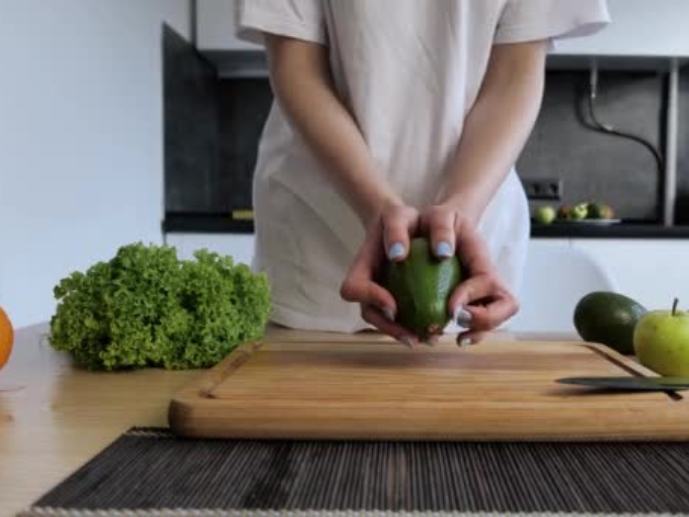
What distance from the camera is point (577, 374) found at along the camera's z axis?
2.10ft

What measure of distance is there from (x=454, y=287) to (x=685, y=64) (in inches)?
94.9

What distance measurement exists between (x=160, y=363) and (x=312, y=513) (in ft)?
1.40

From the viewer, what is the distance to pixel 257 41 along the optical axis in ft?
3.82

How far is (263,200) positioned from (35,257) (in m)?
0.59

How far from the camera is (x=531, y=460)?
0.47 meters

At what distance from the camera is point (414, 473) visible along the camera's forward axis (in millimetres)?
443

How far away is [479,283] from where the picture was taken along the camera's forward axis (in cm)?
67

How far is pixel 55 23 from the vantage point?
1.59 m

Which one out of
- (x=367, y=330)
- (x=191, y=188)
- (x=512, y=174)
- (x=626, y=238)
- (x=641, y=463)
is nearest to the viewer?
(x=641, y=463)

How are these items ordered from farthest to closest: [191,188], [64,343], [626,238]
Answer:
[191,188] > [626,238] > [64,343]

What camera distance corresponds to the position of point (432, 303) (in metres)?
0.66

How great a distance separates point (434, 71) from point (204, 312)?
574 millimetres

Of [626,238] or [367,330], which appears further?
[626,238]

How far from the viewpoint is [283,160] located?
1.18 metres

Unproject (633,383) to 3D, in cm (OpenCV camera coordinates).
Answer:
(22, 10, 55)

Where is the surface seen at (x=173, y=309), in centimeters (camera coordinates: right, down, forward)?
(-17, 5, 73)

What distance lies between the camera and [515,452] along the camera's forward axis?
0.48m

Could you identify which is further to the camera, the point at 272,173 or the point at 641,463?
the point at 272,173

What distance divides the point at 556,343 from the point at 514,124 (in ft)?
1.09

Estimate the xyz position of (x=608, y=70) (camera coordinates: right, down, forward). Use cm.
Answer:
(101, -72, 274)

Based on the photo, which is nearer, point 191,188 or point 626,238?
point 626,238

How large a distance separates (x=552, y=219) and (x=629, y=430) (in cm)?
212
